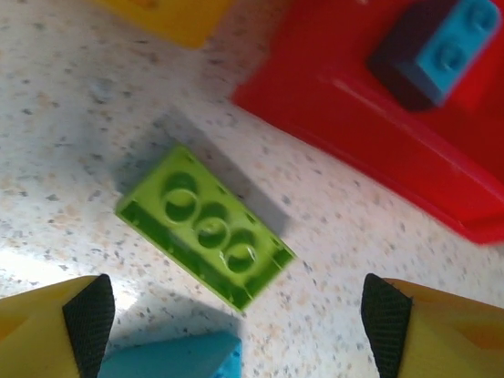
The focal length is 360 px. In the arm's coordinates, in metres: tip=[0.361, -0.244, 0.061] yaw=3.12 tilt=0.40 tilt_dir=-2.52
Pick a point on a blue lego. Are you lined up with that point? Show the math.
Blue lego: pixel (173, 362)
Going straight down, the gripper lands at: (204, 235)
Error right in the image: about -0.014 m
Error up in the image: about -0.050 m
Image right, in the arm's axes = (cos(yaw), sin(yaw)) = (cos(3.12), sin(3.12)) = (-1.000, 0.022)
Image up, in the arm's axes = (-sin(yaw), cos(yaw)) = (-0.022, -1.000)
Move = error right * image right + error up * image up = -0.014 * (-1.000, 0.022) + (-0.050) * (-0.022, -1.000) = (0.015, 0.050) m
Goal = tip + move = (0.361, -0.244) + (0.015, 0.050) = (0.376, -0.194) m
Length of the move = sqrt(0.015^2 + 0.050^2) = 0.052 m
Lined up (within 0.02 m)? 0.052 >= 0.02, so no
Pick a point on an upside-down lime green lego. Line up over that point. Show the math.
Upside-down lime green lego: pixel (207, 225)
Going straight down, the gripper lands at: (204, 235)
Error right in the image: about 0.001 m
Error up in the image: about 0.004 m
Image right, in the arm's axes = (cos(yaw), sin(yaw)) = (cos(3.12), sin(3.12)) = (-1.000, 0.022)
Image up, in the arm's axes = (-sin(yaw), cos(yaw)) = (-0.022, -1.000)
Move = error right * image right + error up * image up = 0.001 * (-1.000, 0.022) + 0.004 * (-0.022, -1.000) = (-0.001, -0.004) m
Goal = tip + move = (0.361, -0.244) + (-0.001, -0.004) = (0.360, -0.248) m
Length of the move = sqrt((-0.001)^2 + (-0.004)^2) = 0.004 m
Lined up already (within 0.02 m)? 0.004 < 0.02, so yes
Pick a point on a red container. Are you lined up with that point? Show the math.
Red container: pixel (379, 129)
Going straight down, the gripper lands at: (204, 235)
Error right in the image: about 0.045 m
Error up in the image: about 0.041 m
Image right, in the arm's axes = (cos(yaw), sin(yaw)) = (cos(3.12), sin(3.12)) = (-1.000, 0.022)
Image up, in the arm's axes = (-sin(yaw), cos(yaw)) = (-0.022, -1.000)
Move = error right * image right + error up * image up = 0.045 * (-1.000, 0.022) + 0.041 * (-0.022, -1.000) = (-0.046, -0.040) m
Goal = tip + move = (0.361, -0.244) + (-0.046, -0.040) = (0.315, -0.284) m
Length of the move = sqrt((-0.046)^2 + (-0.040)^2) = 0.061 m
Lined up (within 0.02 m)? 0.061 >= 0.02, so no
